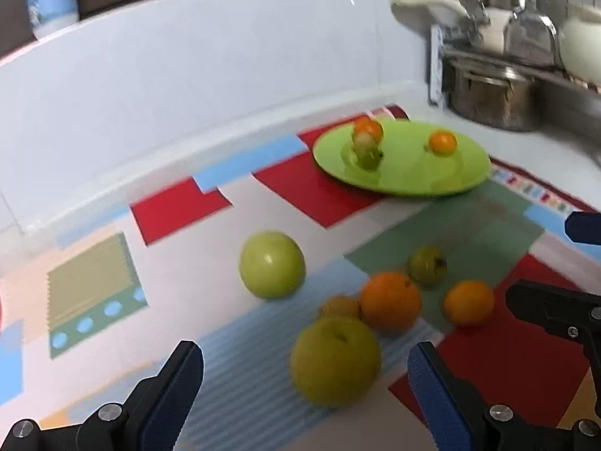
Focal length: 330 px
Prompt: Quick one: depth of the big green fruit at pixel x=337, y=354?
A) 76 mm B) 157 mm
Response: B

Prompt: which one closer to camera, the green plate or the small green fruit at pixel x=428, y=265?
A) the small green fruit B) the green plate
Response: A

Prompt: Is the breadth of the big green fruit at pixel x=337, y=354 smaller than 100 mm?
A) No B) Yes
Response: B

